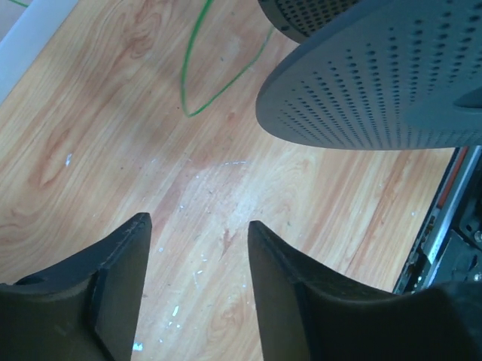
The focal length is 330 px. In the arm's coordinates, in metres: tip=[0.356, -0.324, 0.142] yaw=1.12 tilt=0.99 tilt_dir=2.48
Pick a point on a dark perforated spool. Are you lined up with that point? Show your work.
Dark perforated spool: pixel (395, 82)
Going straight down, the gripper lands at: (153, 217)
Offset right in the image ≈ 0.028 m
Offset up in the image ≈ 0.040 m
Image right, in the arm's axes = (cos(yaw), sin(yaw)) = (cos(1.12), sin(1.12)) = (0.436, 0.900)
Image up, in the arm's axes = (-sin(yaw), cos(yaw)) = (-0.900, 0.436)
Move = offset right · image right + offset up · image up = 0.028 · (0.436, 0.900) + 0.040 · (-0.900, 0.436) = (-0.024, 0.043) m
Target = tip + move = (0.356, -0.324) + (-0.024, 0.043) = (0.332, -0.281) m
Length of the move = √((-0.024)² + 0.043²) = 0.049 m
Lined up (within 0.02 m)? 0.049 ≥ 0.02, so no
